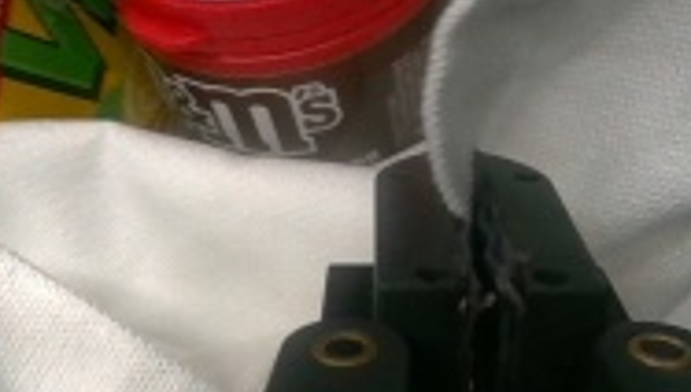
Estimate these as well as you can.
Need to know how much deeper the spot at pixel column 168, row 264 is than the spot at pixel column 338, row 390. Roughly is fine.
=> 8cm
Using depth, how far is the spot at pixel column 168, row 264 from the spot at pixel column 219, row 227? Roughly is fine.
=> 2cm
Which of the spot at pixel column 219, row 227 and the spot at pixel column 356, row 268 is the camera farther from?
=> the spot at pixel column 219, row 227
Tell me which of the spot at pixel column 552, row 38 and the spot at pixel column 245, row 138 sits nearer to the lens.
=> the spot at pixel column 552, row 38
depth from camera for the spot at pixel column 12, row 301
Roughly is fine.
=> 10cm
